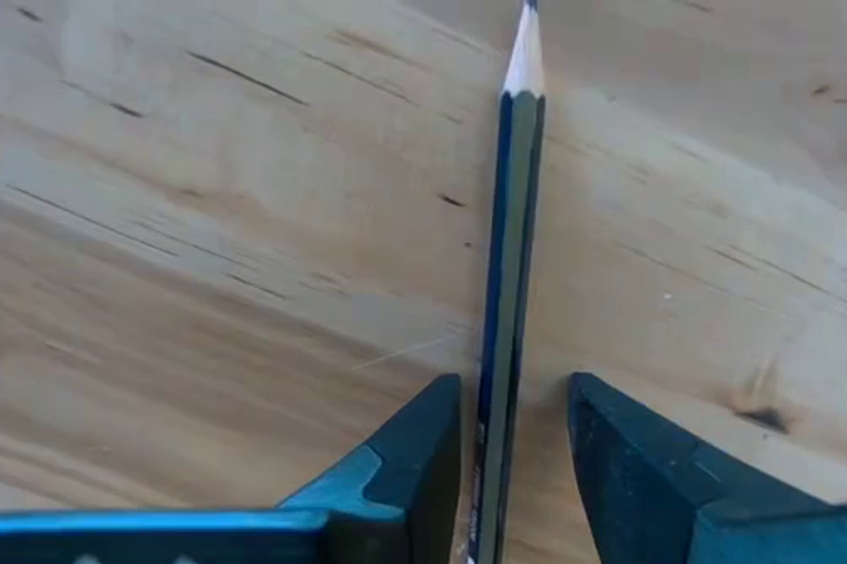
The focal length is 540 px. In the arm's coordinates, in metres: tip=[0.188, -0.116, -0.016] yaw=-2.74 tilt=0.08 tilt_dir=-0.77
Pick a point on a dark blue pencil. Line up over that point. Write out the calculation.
Dark blue pencil: at (503, 287)
Where the gripper would land: (523, 394)
Gap right in the picture ≈ -0.005 m
Gap up in the picture ≈ 0.024 m
Picture right, in the arm's axes = (cos(yaw), sin(yaw)) = (cos(-2.74), sin(-2.74)) = (-0.920, -0.391)
Picture up, in the arm's axes = (-sin(yaw), cos(yaw)) = (0.391, -0.920)
Move = gap right · picture right + gap up · picture up = -0.005 · (-0.920, -0.391) + 0.024 · (0.391, -0.920) = (0.014, -0.020) m
Goal = tip + move = (0.188, -0.116) + (0.014, -0.020) = (0.202, -0.136) m
Distance to move = √(0.014² + (-0.020)²) = 0.024 m
Lined up before the move (within 0.02 m)? 0.024 ≥ 0.02, so no
